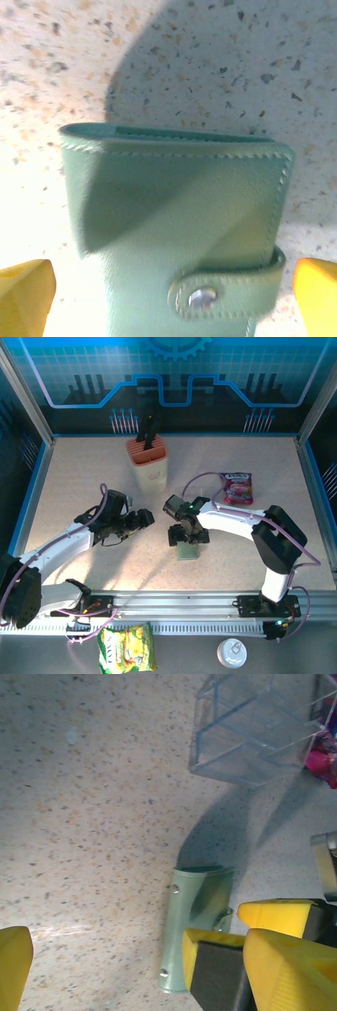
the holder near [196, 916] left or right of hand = Right
